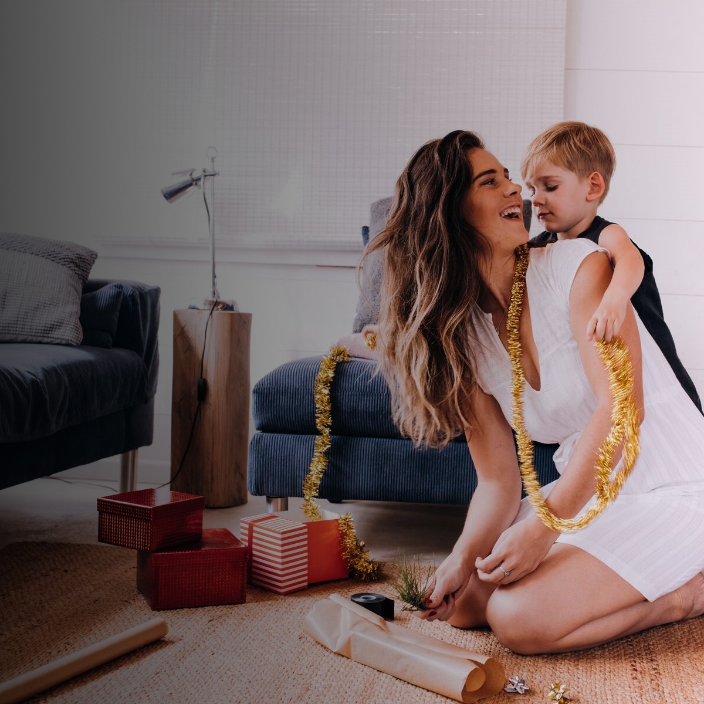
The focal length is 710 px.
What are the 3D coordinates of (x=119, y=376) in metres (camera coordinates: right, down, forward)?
(-0.69, 0.07, 2.09)

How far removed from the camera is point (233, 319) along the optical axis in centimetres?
232

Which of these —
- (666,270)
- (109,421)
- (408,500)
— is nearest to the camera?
(408,500)

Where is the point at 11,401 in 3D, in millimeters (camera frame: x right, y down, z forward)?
(-741, 108, 1540)

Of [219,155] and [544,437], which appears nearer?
[544,437]

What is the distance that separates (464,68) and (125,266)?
5.03 feet

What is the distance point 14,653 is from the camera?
116 centimetres

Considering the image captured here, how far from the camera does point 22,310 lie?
2.00 m

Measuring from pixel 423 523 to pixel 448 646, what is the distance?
1087 mm

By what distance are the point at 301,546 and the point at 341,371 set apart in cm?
44

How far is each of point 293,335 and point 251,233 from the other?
0.43 m

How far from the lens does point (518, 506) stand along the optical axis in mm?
1386

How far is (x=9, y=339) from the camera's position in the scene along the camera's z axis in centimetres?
198

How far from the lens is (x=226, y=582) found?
1.41 metres

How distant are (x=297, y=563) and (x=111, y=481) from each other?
4.73 ft

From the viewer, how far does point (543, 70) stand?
260cm

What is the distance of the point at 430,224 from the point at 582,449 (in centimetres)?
47

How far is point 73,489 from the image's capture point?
2.49 meters

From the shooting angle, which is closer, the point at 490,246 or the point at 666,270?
the point at 490,246

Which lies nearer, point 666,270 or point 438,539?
point 438,539

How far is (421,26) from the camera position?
2.64 metres

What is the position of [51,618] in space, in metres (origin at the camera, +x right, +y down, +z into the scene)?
(-0.56, 0.50, 1.32)

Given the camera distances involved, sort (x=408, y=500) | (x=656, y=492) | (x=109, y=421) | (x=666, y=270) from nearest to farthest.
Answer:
(x=656, y=492)
(x=408, y=500)
(x=109, y=421)
(x=666, y=270)
